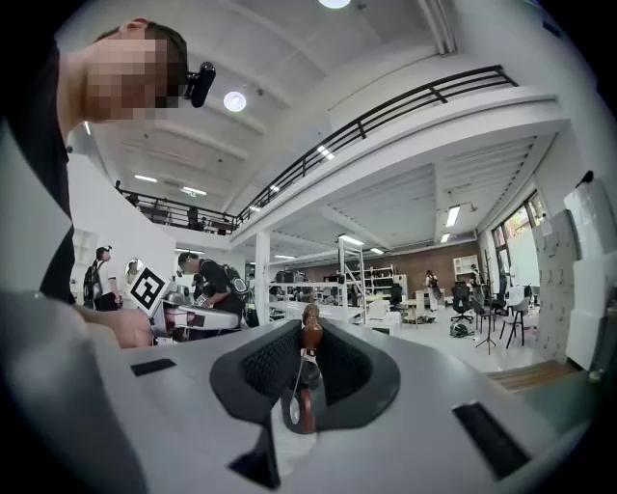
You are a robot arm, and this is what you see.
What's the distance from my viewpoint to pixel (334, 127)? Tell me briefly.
2.38 m from the camera.
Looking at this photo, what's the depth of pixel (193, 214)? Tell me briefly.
Maybe 4.19 m.
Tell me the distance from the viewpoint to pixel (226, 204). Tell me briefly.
Approximately 6.68 m.
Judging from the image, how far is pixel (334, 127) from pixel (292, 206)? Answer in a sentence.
They're about 1.86 m apart.
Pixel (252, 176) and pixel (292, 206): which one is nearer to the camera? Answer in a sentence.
It looks like pixel (292, 206) is nearer.
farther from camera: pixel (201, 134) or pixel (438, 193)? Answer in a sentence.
Pixel (201, 134) sits farther back.
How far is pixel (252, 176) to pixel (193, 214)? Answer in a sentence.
They're about 2.47 m apart.
